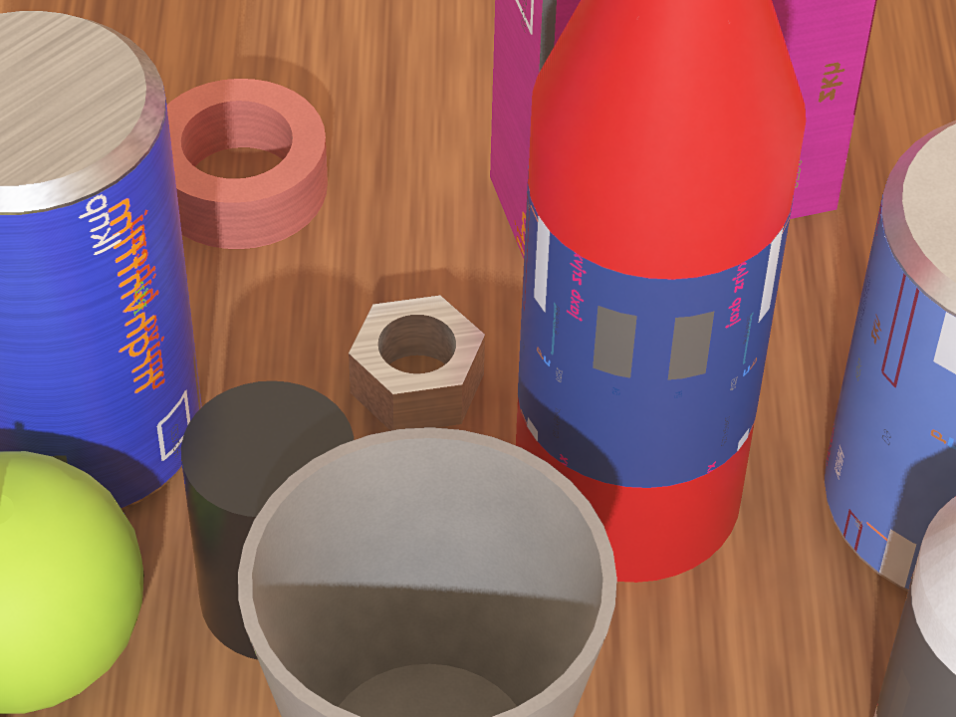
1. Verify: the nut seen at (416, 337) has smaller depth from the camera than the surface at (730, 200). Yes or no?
No
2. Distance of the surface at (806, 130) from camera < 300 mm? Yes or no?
No
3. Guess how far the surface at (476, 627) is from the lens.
562 mm
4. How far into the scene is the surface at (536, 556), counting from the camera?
534 mm
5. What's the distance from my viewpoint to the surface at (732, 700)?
573 mm
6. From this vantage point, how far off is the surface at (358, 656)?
563 mm
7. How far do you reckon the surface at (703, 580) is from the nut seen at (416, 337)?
106 mm
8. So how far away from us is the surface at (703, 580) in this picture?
596 mm
